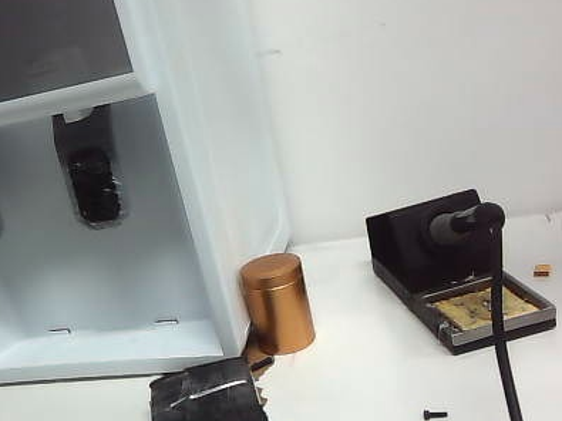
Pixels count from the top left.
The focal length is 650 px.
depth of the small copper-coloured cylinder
About 18.0 inches.
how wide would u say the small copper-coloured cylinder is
Somewhere near 1.7 inches.
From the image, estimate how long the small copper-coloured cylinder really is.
Roughly 2.9 inches at its longest.
